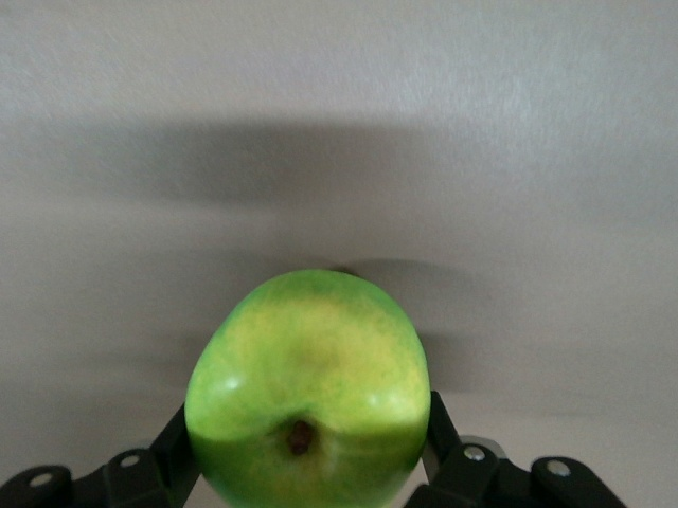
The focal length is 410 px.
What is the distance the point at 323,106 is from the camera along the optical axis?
0.15m

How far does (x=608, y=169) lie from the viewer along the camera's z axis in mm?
146

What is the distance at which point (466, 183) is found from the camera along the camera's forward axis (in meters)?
0.15

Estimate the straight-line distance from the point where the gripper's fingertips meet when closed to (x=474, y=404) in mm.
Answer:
70

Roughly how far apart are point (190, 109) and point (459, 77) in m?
0.10

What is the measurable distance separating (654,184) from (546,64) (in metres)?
0.06

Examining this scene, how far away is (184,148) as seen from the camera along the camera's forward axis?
155 millimetres

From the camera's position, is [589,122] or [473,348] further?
[473,348]

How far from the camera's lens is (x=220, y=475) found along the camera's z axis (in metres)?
0.12

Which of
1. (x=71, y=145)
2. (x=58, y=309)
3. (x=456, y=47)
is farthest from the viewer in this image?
(x=58, y=309)

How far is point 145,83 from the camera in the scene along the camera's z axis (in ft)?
0.49

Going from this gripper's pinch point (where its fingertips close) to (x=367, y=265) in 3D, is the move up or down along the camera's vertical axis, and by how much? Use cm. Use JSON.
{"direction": "up", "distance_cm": 5.6}

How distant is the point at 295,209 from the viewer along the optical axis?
159 millimetres

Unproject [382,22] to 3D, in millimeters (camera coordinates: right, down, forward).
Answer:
(14, -79, 138)

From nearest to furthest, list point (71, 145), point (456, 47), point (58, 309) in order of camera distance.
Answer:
point (456, 47) < point (71, 145) < point (58, 309)

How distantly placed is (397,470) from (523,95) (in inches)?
5.06

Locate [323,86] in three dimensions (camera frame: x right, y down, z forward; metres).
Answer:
(-0.006, -0.060, 0.145)

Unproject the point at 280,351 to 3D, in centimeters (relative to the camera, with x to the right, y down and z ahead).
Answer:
(-1.7, 2.6, 11.2)

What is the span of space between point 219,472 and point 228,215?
91 mm

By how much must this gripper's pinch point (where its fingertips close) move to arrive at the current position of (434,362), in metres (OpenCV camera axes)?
(0.050, -0.014, 0.010)

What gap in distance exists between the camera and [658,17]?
13.1cm

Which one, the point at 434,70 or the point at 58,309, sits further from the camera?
the point at 58,309

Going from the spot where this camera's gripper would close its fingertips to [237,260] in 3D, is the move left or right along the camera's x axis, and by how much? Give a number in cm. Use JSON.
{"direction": "left", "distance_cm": 3.1}

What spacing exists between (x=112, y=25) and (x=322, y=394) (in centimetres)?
14.6

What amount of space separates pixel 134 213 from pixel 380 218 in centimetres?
9.9

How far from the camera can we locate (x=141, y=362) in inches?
7.29

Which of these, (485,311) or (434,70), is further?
(485,311)
